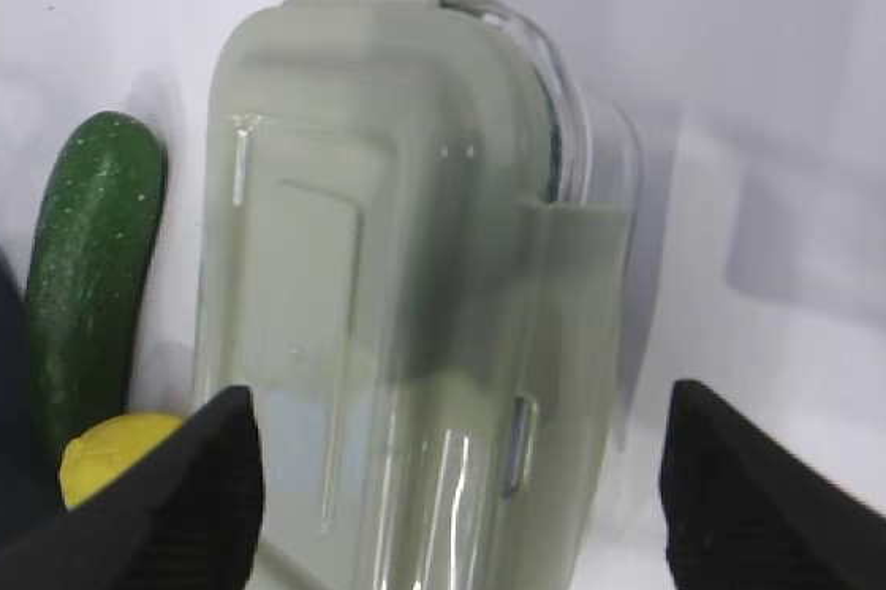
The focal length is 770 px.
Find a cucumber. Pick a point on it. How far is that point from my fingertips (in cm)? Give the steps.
Where the fingertips would meet: pixel (456, 435), depth ≈ 12.1 cm
Cucumber: pixel (94, 261), depth ≈ 30.6 cm
Forward = object depth - fingertip depth = 30.6 - 12.1 = 18.5 cm
Right of the fingertips ≈ -14.4 cm
Down from the fingertips ≈ -3.0 cm
Straight-line distance = sqrt(forward^2 + right^2 + down^2) = sqrt(18.5^2 + (-14.4)^2 + (-3.0)^2) = 23.6 cm
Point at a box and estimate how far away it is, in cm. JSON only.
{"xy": [415, 334], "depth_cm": 13.0}
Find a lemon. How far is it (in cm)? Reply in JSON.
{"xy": [114, 446], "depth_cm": 27.8}
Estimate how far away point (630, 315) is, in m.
0.169
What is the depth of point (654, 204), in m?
0.164
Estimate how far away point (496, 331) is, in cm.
12.3
